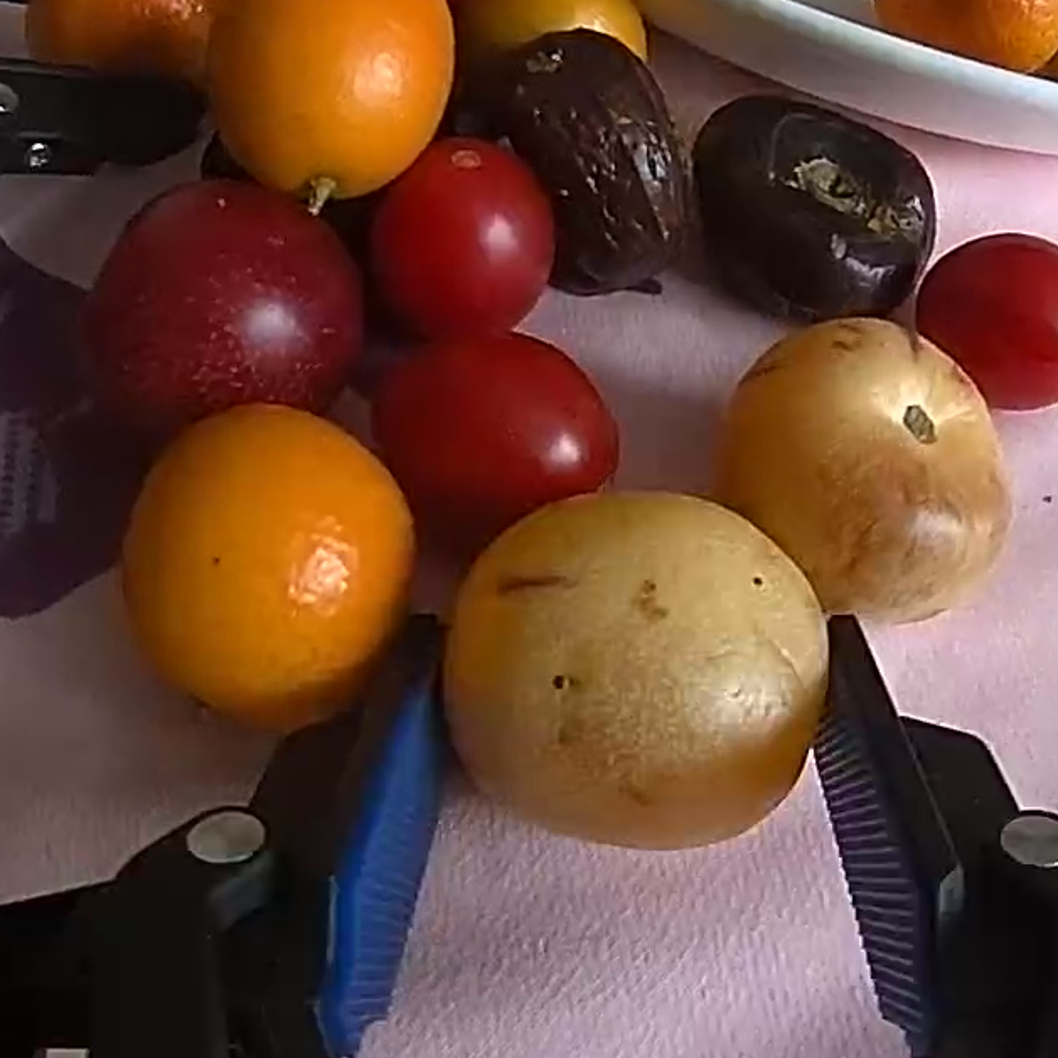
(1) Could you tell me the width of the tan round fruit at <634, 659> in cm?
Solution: 4.0 centimeters.
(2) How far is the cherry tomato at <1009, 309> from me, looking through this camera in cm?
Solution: 15.7 centimeters.
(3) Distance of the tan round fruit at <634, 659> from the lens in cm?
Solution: 9.9 centimeters.
